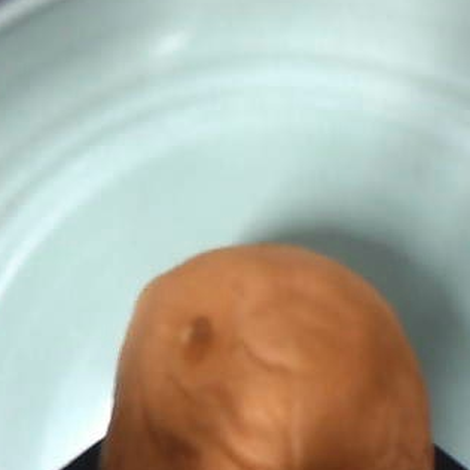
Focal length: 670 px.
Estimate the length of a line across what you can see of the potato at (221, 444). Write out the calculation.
True size ≈ 4.4 cm
Opposite edges: (104, 444), (430, 444)
Apparent size = 430 - 104 = 326 px
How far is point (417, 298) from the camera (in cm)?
13.5
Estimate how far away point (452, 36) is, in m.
0.123
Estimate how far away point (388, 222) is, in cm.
13.6
